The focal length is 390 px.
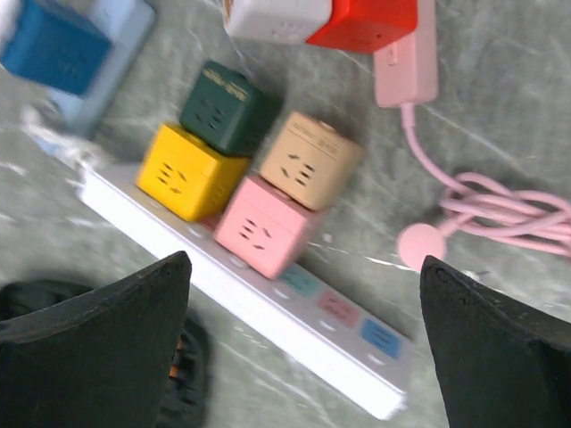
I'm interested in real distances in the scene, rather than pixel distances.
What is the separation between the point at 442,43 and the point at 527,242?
0.569 ft

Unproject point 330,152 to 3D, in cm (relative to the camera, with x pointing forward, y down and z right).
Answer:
(27.9, -4.4, 3.3)

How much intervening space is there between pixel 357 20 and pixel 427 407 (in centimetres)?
31.8

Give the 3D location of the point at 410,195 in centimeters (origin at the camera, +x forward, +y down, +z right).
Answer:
(31.9, -1.5, 10.7)

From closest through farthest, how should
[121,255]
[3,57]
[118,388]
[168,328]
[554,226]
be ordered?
[118,388] < [168,328] < [554,226] < [3,57] < [121,255]

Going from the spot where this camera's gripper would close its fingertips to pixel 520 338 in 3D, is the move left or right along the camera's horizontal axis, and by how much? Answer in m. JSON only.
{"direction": "right", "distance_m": 0.038}

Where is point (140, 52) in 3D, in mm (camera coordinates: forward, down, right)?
(393, -160, -142)

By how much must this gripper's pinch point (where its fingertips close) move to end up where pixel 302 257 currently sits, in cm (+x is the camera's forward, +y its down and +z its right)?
(20.6, 2.1, 0.9)

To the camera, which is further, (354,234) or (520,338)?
(354,234)

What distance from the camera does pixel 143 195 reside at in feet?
1.07

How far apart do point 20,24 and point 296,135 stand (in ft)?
0.75

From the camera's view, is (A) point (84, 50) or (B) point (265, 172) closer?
(B) point (265, 172)

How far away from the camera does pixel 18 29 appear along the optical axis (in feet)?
1.03

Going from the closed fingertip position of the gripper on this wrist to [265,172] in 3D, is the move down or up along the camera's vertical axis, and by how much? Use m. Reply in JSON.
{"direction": "up", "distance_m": 0.050}

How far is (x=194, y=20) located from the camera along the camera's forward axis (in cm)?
37.2

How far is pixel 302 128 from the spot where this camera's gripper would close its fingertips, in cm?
15.8

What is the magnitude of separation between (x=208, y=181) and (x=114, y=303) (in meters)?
0.22

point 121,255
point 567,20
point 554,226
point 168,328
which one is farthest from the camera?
point 121,255

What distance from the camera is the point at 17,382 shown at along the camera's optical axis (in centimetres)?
6.9

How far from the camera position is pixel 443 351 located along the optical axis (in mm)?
114

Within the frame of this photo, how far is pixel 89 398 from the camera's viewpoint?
8.9 cm

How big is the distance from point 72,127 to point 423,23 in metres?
0.33

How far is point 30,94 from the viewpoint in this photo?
0.44 meters

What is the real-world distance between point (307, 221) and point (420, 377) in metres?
0.18

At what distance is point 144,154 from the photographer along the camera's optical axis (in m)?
0.40

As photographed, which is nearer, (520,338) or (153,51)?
(520,338)

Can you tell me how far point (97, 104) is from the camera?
395 millimetres
